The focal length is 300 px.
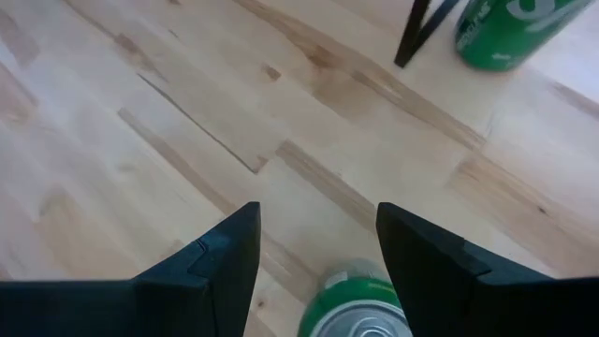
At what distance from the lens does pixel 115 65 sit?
31.6 cm

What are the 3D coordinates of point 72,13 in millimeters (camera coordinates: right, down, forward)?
(-254, -172, 338)

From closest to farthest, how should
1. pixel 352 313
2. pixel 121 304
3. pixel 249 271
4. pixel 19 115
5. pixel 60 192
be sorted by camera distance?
pixel 121 304
pixel 249 271
pixel 352 313
pixel 60 192
pixel 19 115

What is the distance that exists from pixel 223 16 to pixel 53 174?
233mm

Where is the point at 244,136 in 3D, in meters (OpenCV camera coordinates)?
(-0.050, -0.028, 0.280)

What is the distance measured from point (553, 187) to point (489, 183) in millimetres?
47

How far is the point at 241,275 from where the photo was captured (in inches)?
3.13

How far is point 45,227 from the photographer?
29.1cm

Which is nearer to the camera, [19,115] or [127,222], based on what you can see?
[127,222]

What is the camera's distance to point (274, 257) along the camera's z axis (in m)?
0.255

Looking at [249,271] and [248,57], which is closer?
[249,271]

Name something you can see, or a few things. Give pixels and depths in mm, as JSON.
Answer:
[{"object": "green can", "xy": [360, 309], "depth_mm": 126}]

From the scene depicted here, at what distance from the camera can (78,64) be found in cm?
32.3

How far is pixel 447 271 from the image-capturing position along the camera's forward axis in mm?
66

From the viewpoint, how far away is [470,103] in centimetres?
25.6

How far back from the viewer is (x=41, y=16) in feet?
1.126

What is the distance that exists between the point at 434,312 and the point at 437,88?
233 millimetres

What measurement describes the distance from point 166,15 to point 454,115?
0.991 ft
